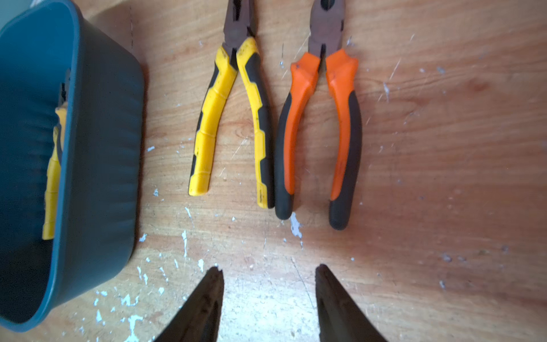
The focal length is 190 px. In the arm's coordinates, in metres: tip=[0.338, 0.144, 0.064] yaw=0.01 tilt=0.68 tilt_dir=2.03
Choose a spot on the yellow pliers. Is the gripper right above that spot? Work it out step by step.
Yellow pliers: pixel (211, 116)
Spot straight below the gripper: (291, 250)
Offset right in the image ≈ -0.064 m
Offset up in the image ≈ 0.099 m
Image right, in the arm's axes = (cos(yaw), sin(yaw)) = (cos(0.01), sin(0.01)) = (1.000, 0.010)
Image up, in the arm's axes = (-sin(yaw), cos(yaw)) = (-0.010, 1.000)
Move = offset right × image right + offset up × image up = -0.064 × (1.000, 0.010) + 0.099 × (-0.010, 1.000) = (-0.065, 0.098) m
New position = tip + move = (0.338, 0.144) + (-0.065, 0.098) = (0.273, 0.242) m
Distance to move = √((-0.065)² + 0.098²) = 0.118 m
Lined up (within 0.02 m)? 0.118 ≥ 0.02, so no
